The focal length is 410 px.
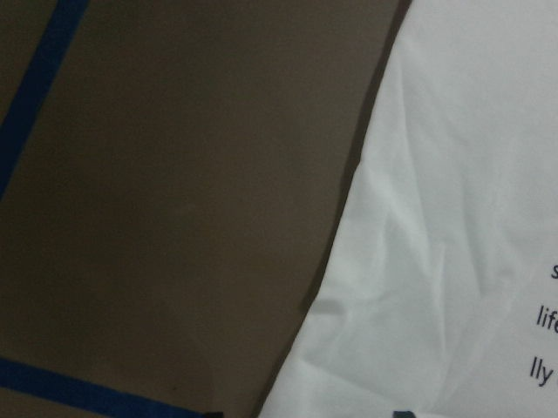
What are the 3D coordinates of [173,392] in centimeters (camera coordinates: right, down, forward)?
(-4.0, 6.9, 15.4)

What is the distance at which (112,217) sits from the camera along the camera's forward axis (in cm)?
15.3

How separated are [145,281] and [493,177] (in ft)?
0.510

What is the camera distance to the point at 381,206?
0.563 feet

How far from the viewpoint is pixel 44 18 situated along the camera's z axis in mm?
151

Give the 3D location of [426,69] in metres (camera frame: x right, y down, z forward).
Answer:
(0.065, -0.063, 0.178)

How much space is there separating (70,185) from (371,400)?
14.6 cm

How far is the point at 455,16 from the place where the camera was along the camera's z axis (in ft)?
0.597

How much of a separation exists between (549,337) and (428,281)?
0.216ft

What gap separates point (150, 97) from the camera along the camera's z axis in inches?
6.18

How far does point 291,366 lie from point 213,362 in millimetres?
31

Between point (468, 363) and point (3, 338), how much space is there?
185mm

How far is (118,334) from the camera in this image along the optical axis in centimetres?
15.1

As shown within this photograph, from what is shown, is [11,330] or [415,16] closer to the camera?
[11,330]

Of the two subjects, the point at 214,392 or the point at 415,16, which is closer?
the point at 214,392

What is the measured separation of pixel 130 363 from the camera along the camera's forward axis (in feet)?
0.498

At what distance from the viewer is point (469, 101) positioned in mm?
182

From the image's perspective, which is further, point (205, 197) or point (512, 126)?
point (512, 126)

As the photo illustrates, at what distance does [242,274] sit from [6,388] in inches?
3.66

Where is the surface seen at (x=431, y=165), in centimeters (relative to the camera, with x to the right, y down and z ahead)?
(6.6, -2.0, 17.7)

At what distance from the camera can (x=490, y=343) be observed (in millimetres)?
179
